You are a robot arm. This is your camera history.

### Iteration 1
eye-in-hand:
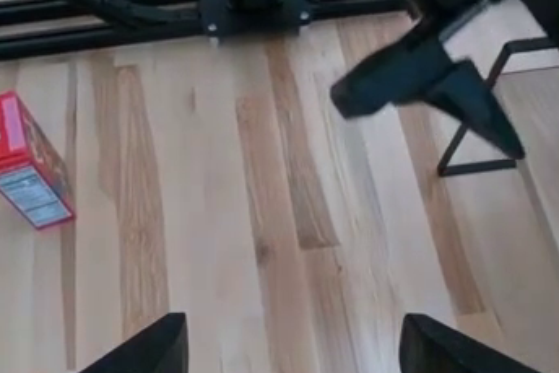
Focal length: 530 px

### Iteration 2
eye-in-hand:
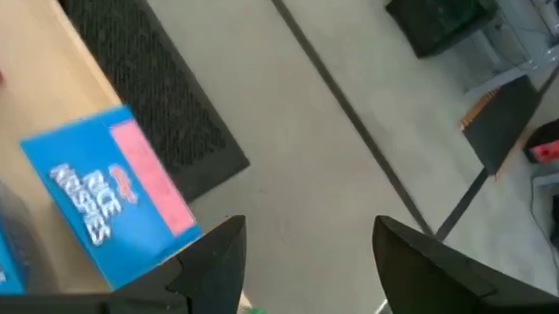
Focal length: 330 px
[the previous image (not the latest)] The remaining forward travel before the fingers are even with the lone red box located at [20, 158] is 337 mm.
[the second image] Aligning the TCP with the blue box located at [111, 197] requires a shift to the left.
